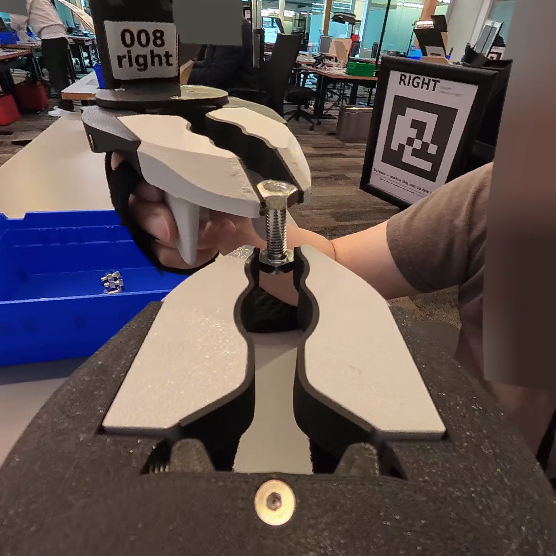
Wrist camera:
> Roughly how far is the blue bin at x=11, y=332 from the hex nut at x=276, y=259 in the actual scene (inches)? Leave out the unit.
14.3
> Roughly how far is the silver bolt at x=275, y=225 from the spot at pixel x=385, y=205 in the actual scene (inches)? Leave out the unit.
107.7
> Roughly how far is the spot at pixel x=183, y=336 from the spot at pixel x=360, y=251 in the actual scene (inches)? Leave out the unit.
14.6
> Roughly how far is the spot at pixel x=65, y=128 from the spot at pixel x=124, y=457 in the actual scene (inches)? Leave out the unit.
67.0
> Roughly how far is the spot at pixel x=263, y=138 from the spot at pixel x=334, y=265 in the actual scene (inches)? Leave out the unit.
2.4
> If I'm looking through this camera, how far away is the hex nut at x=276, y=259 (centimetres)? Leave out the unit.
12.8
